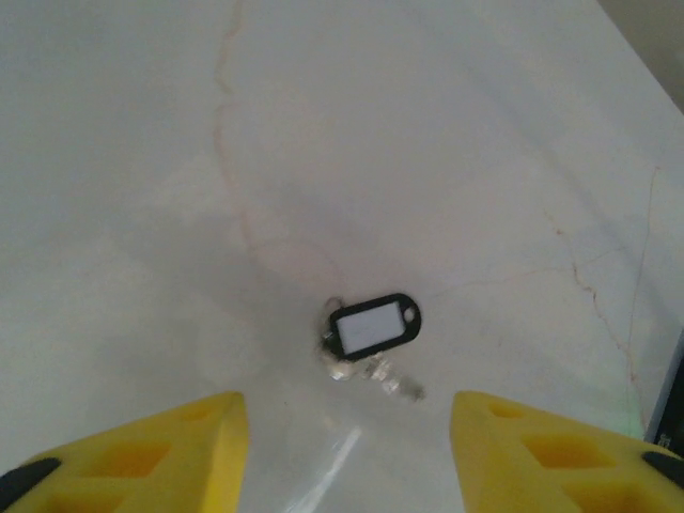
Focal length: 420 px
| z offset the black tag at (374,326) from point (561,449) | 0.109 metres. |
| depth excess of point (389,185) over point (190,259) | 0.043 metres. |
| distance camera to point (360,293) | 0.182 metres. |
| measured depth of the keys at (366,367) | 0.176 metres. |
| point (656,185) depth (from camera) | 0.291 metres. |
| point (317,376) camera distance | 0.167 metres. |
